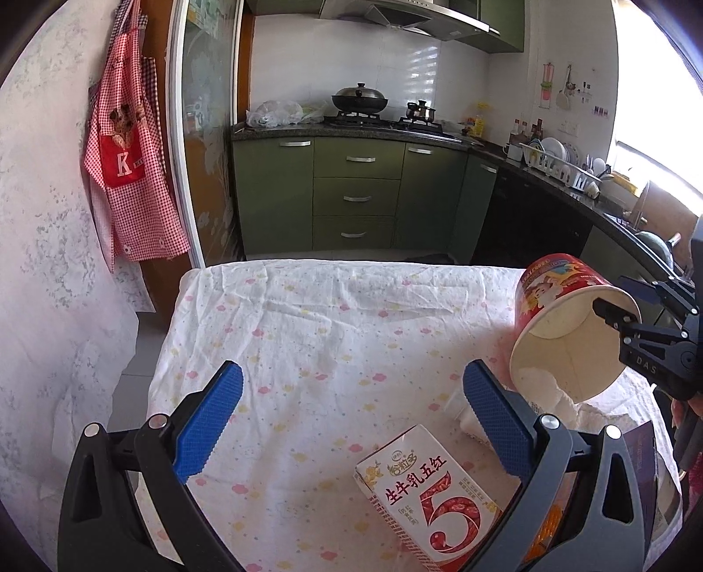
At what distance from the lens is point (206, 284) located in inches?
10.57

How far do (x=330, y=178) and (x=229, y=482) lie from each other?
1.357 meters

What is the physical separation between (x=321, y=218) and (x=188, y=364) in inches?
51.09

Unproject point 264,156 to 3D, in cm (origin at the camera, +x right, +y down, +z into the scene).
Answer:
(-41.2, -65.5, 116.7)

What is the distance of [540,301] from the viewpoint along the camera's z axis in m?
0.182

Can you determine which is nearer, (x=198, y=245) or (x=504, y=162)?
(x=198, y=245)

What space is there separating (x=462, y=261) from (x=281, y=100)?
1.543 meters

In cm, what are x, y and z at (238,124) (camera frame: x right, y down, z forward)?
(-58.4, -87.9, 115.4)

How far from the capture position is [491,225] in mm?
1233

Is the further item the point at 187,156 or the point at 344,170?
the point at 344,170

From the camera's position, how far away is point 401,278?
0.988 ft

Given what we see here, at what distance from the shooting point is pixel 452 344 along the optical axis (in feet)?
0.850

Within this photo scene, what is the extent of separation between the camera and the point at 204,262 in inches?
34.34

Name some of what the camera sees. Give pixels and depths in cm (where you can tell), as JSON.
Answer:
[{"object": "milk carton", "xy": [426, 497], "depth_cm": 11.7}, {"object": "cup", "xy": [563, 308]}, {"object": "flowered tablecloth", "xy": [308, 330], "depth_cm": 25.6}, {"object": "red checked apron", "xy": [128, 167]}]

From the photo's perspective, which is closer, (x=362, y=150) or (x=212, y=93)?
(x=212, y=93)

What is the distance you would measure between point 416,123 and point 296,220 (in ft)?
3.064

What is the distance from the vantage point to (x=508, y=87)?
1.266 metres

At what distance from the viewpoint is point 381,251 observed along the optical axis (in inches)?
64.02
